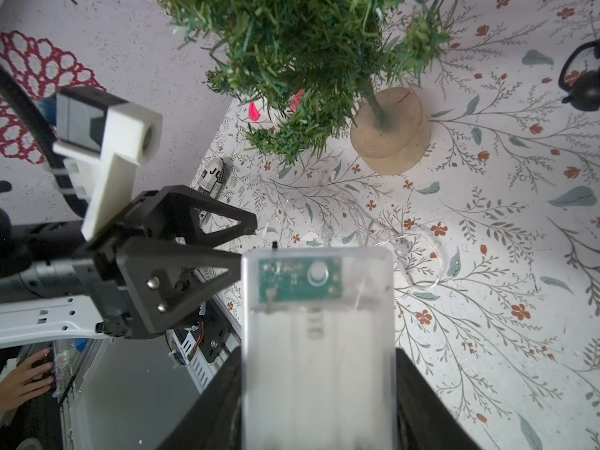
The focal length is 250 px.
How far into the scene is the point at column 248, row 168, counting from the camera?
Roughly 0.535 m
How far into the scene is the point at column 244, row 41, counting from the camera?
Roughly 0.146 m
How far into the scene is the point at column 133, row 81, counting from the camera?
Roughly 0.563 m
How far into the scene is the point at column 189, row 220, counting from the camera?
Roughly 0.240 m
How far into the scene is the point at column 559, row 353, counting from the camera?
Roughly 0.207 m
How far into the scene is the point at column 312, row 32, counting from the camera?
Roughly 0.159 m
